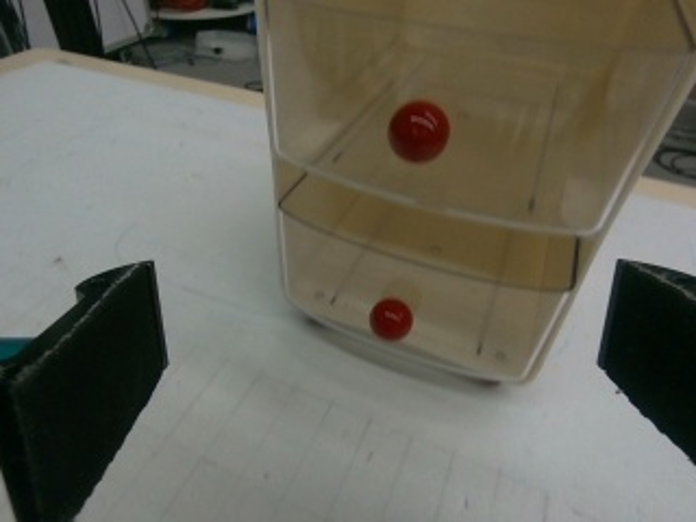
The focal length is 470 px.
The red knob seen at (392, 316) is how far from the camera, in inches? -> 7 inches
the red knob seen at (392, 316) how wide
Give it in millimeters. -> 16 millimeters
